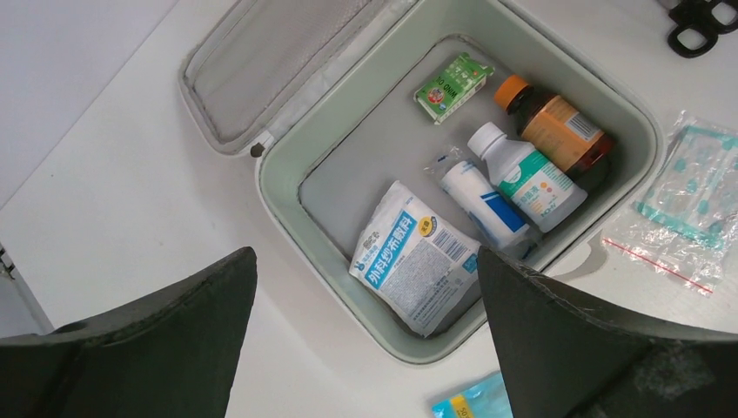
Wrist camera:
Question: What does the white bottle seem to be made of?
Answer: It seems to be made of plastic.

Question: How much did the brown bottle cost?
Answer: The photo can't show what the brown bottle cost.

Question: Compute the depth of the white plastic bottle at <521, 174> in camera coordinates. (in inches) No need to be exact.
Answer: 12 inches.

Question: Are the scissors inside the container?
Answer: No, they're outside it.

Question: Tell me the distance from the viewpoint to the point at <526, 131>. (in inches) No need to be exact.
Answer: 12 inches.

Question: I need to know which of the point at <687, 61> and the point at <576, 333> is farther from the camera.
Answer: The point at <687, 61>.

Question: closer to camera: the point at <238, 93> or the point at <115, 285>?
Answer: The point at <238, 93>.

